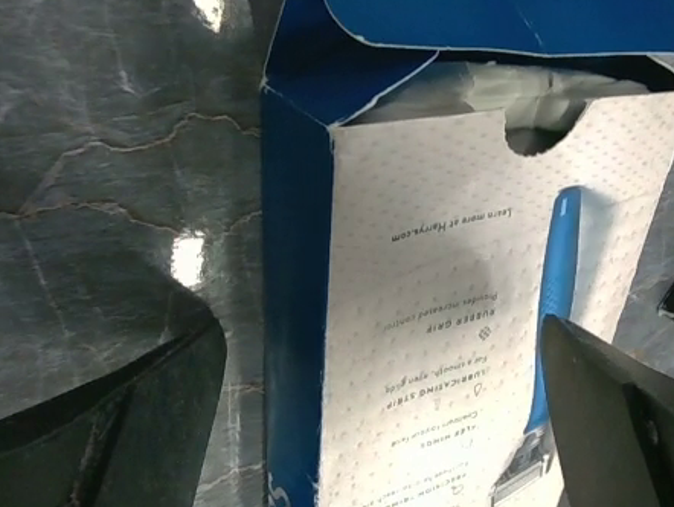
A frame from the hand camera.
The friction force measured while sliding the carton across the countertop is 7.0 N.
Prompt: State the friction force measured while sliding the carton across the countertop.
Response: 7.0 N

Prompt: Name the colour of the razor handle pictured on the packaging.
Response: The pictured razor handle is blue.

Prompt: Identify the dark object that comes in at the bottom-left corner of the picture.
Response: It is one of the gripper's fingers.

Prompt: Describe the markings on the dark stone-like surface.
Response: Thin, irregular brownish and pale veins

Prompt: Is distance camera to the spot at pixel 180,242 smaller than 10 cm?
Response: no

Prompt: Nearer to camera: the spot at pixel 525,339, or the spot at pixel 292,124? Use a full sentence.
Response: Between the spot at pixel 292,124 and the spot at pixel 525,339, the nearer to the camera turns out to be the spot at pixel 292,124.

